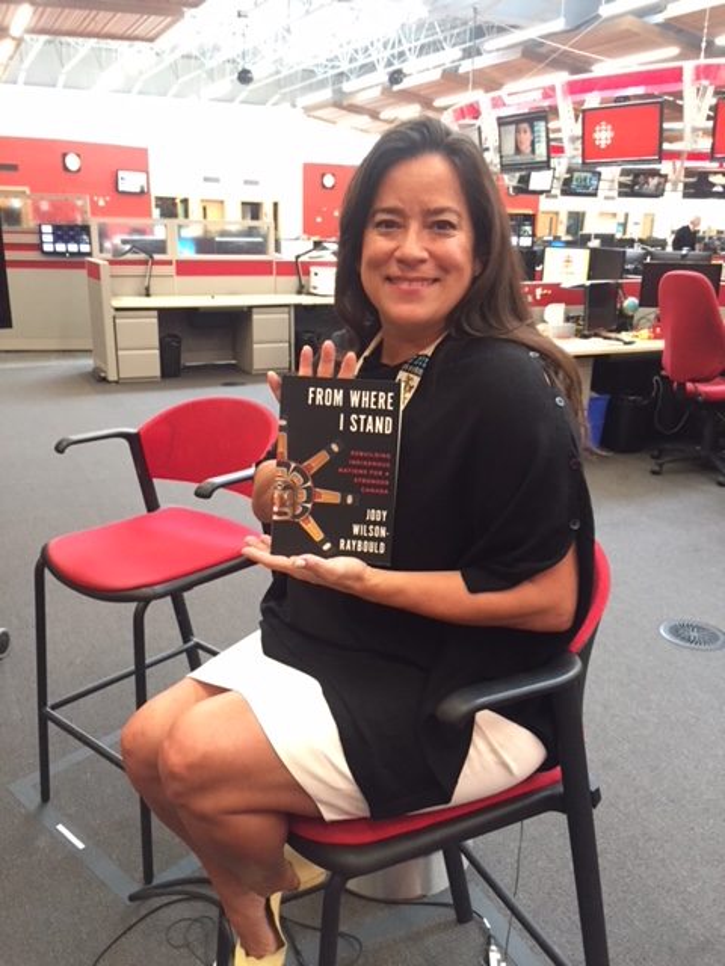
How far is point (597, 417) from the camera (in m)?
4.723
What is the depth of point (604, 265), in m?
5.074
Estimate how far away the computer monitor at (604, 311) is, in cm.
480.1
